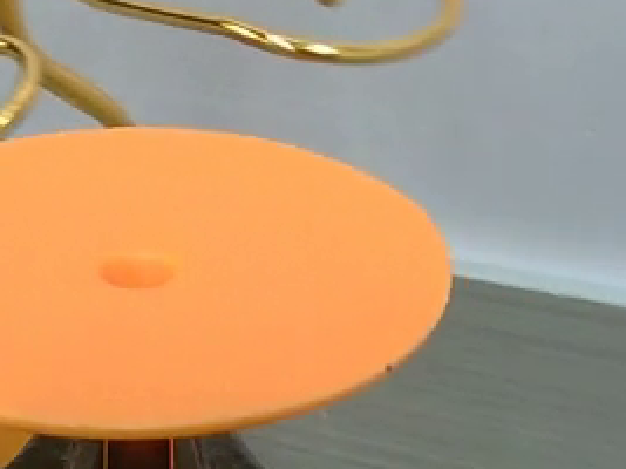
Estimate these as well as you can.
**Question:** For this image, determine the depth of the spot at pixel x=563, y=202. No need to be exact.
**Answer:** 59 centimetres

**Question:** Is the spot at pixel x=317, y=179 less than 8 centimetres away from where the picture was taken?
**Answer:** No

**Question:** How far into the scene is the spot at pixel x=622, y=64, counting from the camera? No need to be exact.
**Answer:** 53 centimetres

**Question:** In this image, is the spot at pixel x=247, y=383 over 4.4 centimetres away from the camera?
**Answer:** Yes

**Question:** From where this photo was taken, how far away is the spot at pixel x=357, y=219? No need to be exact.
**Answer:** 12 centimetres

